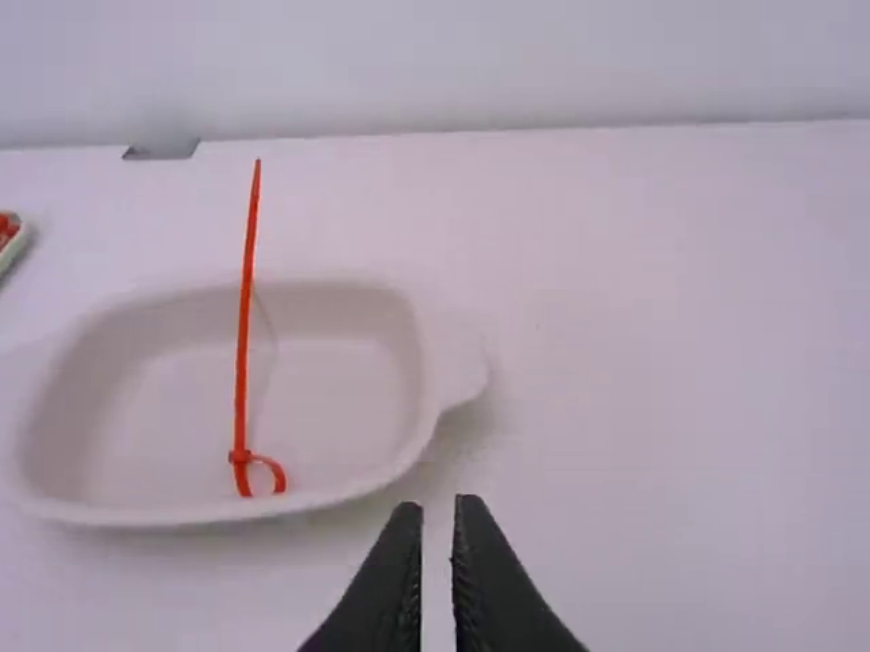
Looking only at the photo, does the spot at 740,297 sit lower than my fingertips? no
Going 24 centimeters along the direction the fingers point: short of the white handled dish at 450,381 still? no
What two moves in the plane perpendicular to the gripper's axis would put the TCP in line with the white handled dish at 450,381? right: 0.5 centimeters, down: 5.7 centimeters
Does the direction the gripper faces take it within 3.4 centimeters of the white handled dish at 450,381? no
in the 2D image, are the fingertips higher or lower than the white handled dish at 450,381 lower
